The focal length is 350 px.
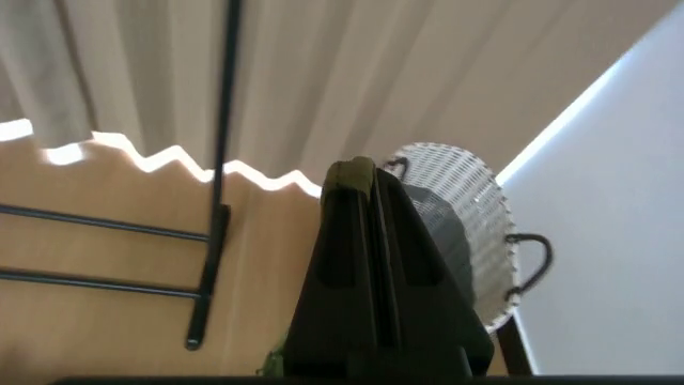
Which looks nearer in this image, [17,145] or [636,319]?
[636,319]

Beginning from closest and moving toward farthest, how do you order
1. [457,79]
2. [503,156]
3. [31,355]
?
[31,355]
[457,79]
[503,156]

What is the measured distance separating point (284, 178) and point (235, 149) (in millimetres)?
190

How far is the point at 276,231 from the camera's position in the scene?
3.471 feet

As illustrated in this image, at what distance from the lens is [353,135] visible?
41.26 inches

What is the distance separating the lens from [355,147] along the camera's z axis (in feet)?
3.566

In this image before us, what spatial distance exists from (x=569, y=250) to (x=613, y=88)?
438 millimetres

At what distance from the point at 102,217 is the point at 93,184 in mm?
115

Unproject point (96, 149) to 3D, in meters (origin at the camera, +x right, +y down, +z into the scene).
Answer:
(-0.740, -0.133, 1.025)

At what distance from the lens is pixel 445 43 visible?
2.689 ft

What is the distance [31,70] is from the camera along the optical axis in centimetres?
78.4

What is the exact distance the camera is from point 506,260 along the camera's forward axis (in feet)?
2.334

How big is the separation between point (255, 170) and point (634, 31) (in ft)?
3.549

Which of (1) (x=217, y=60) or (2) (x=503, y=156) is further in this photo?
(2) (x=503, y=156)

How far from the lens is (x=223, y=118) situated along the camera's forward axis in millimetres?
515

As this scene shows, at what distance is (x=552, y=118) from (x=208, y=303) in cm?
108.7

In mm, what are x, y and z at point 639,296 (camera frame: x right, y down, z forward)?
(651, 227, 753)

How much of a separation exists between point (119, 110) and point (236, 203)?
0.410 metres

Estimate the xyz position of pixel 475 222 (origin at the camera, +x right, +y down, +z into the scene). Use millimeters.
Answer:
(329, 73, 859)

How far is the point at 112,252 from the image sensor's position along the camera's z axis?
861 millimetres

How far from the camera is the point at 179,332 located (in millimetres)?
801

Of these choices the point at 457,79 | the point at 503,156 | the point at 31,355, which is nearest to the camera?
the point at 31,355

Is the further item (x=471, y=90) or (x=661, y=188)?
(x=471, y=90)
